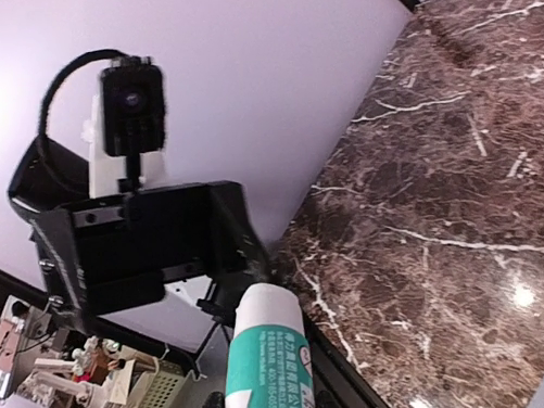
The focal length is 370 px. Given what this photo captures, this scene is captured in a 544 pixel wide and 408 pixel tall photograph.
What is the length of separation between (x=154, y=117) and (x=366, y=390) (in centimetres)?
38.5

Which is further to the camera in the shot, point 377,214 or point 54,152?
point 377,214

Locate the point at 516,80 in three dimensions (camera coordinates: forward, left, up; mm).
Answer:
(421, -337, 173)

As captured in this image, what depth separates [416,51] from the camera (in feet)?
2.191

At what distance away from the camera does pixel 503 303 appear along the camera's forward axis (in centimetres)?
31.6

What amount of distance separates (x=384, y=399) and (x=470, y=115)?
0.396 meters

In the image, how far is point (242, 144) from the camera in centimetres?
74.3

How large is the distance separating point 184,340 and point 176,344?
0.82 inches

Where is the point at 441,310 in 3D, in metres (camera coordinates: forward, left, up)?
(0.377, -0.190, -0.118)

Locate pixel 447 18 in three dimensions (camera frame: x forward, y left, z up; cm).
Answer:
(62.1, -34.8, 36.9)

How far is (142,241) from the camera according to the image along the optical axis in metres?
0.215

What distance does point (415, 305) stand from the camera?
410mm

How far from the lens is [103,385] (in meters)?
1.115

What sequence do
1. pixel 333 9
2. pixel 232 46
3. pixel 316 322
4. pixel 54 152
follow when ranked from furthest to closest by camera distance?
1. pixel 333 9
2. pixel 232 46
3. pixel 316 322
4. pixel 54 152

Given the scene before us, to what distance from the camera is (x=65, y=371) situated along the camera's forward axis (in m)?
1.071

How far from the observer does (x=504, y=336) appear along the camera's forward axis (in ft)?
0.974

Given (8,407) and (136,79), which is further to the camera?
(8,407)

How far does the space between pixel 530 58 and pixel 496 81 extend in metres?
0.064

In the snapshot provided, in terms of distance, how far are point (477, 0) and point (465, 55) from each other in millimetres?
160

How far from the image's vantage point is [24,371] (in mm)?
861

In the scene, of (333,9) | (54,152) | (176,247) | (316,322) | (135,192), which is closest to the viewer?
(135,192)

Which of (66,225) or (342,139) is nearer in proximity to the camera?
(66,225)

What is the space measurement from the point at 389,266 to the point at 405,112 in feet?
0.942
